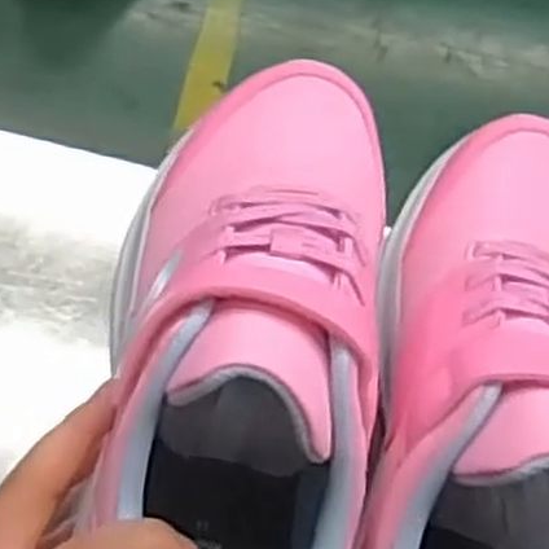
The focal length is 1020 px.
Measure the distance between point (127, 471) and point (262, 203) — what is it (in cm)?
11.1

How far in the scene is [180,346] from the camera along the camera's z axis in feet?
1.02

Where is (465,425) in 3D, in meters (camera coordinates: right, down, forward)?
(0.054, 0.043, 0.316)

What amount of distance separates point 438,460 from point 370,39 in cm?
27.8

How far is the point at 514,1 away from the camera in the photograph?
554 millimetres

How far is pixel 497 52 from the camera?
1.768ft

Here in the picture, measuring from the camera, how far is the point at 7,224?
428 mm

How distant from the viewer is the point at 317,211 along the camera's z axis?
37.1 cm

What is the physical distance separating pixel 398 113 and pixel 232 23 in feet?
0.31

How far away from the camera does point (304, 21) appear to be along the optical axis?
1.738ft

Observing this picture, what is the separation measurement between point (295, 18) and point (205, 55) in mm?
55

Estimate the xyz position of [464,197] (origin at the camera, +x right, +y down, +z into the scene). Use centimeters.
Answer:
(7.4, -3.2, 42.0)

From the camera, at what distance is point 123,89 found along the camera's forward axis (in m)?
0.49

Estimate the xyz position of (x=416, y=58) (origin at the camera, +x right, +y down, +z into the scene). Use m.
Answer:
(0.073, -0.112, 0.534)

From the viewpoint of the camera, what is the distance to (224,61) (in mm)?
510

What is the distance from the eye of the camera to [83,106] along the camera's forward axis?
48.5 centimetres
